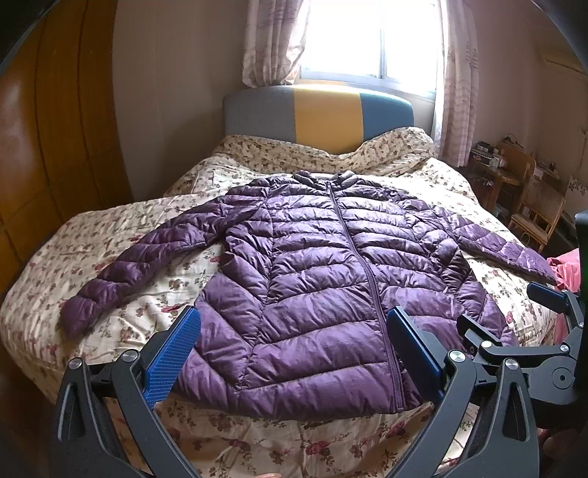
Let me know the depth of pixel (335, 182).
It's about 60.7 cm away.
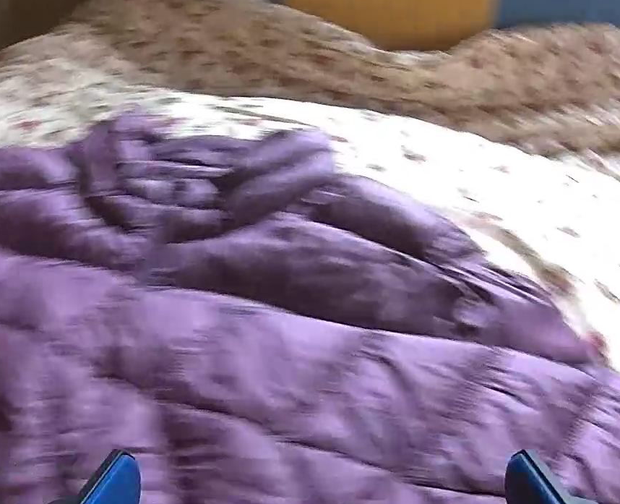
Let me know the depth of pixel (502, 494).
It's about 13.7 cm away.
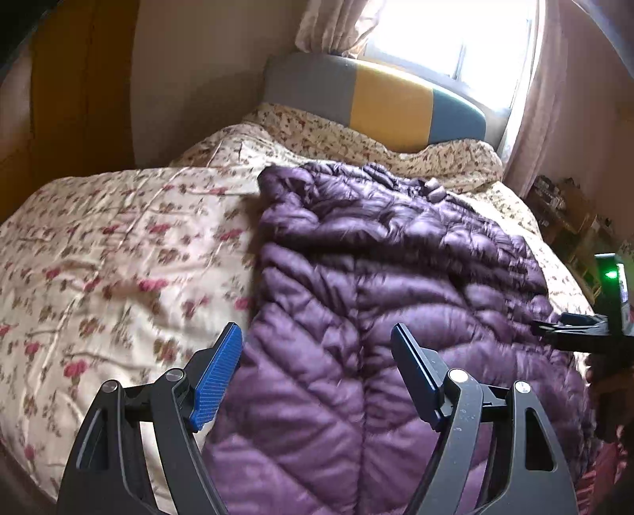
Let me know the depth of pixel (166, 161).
It's about 126.7 cm away.
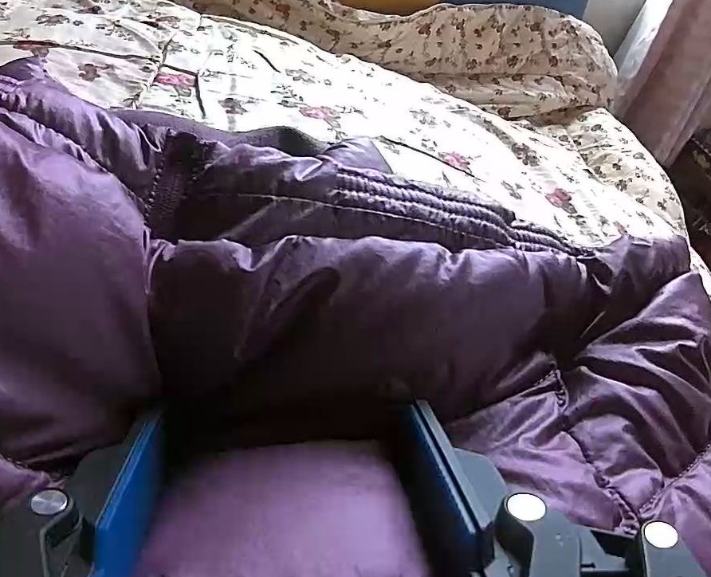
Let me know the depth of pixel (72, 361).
It's about 8.9 cm away.
